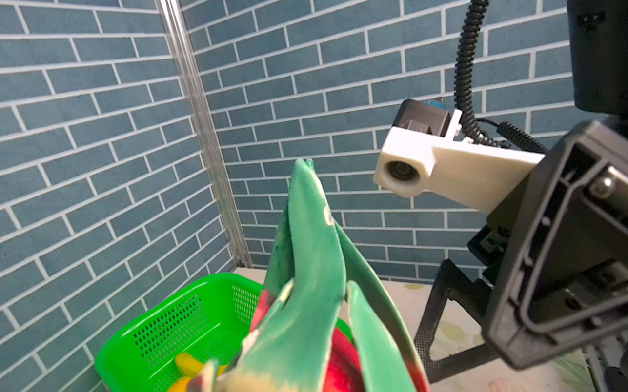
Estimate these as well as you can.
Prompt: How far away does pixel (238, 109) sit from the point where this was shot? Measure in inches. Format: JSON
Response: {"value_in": 30.3}

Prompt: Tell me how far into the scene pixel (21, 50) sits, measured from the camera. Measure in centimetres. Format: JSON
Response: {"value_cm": 49.0}

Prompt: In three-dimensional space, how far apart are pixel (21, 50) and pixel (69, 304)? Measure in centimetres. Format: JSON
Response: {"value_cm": 37.6}

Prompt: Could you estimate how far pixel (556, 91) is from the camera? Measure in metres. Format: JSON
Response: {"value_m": 0.536}

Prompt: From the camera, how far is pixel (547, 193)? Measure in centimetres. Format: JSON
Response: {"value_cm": 12.5}

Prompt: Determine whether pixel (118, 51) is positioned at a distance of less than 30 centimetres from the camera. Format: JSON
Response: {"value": false}

